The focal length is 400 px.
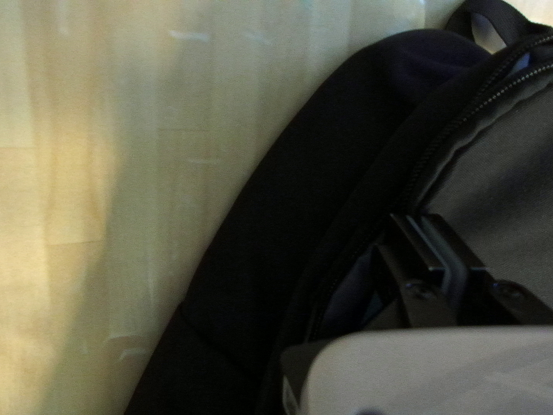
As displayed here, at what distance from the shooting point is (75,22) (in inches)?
6.80

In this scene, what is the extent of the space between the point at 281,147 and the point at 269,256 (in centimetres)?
6.2

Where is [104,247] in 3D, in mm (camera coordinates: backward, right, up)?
(-206, -90, -21)

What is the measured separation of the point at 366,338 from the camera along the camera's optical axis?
0.265 ft

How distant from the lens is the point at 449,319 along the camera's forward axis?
0.11 metres

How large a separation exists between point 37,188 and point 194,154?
78 mm

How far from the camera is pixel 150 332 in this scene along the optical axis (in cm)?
23.3

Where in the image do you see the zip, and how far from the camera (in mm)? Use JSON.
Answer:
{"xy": [479, 102], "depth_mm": 167}

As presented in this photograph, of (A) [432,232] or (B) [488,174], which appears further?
(B) [488,174]

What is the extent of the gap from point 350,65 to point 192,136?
9.6 centimetres

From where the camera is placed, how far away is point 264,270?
0.21 meters

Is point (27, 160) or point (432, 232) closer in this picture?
point (432, 232)

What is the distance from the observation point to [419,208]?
0.557ft

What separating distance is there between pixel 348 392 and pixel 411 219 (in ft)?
0.32

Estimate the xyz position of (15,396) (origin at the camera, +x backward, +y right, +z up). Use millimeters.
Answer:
(-205, -139, -101)

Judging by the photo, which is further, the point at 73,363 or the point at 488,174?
the point at 73,363

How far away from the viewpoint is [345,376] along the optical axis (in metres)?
0.07

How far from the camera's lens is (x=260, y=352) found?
0.20 metres
